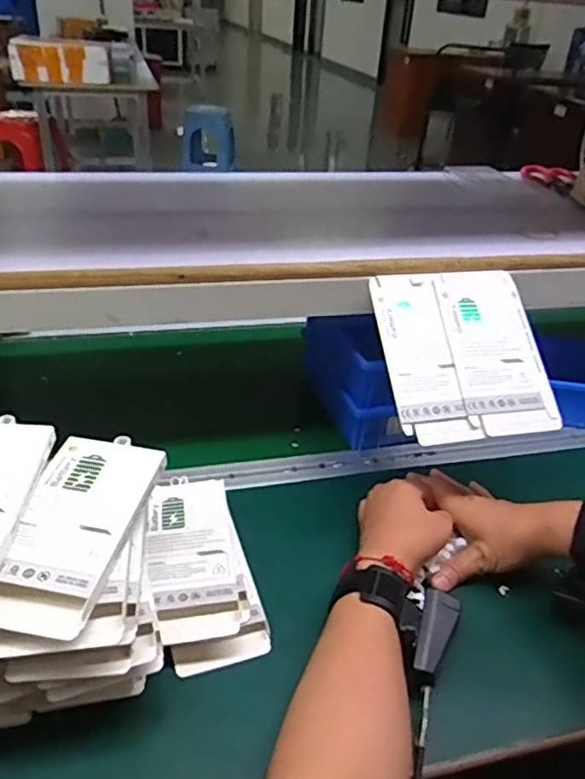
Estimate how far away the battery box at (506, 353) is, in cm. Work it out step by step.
Edges: (471, 272), (521, 434)
Physical span ~ 16.0 cm
Apparent span = sqrt((521 - 471)**2 + (434 - 272)**2) = 170 px
Focal length ~ 620 px
Distance from the camera = focal length * physical span / apparent span = 620 * 16.0 / 170 = 58.4 cm
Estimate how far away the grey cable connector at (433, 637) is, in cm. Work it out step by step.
Edges: (444, 592), (428, 676)
Physical span ~ 6.7 cm
Apparent span = sqrt((444 - 428)**2 + (676 - 592)**2) = 86 px
Distance from the camera = focal length * physical span / apparent span = 620 * 6.7 / 86 = 48.3 cm
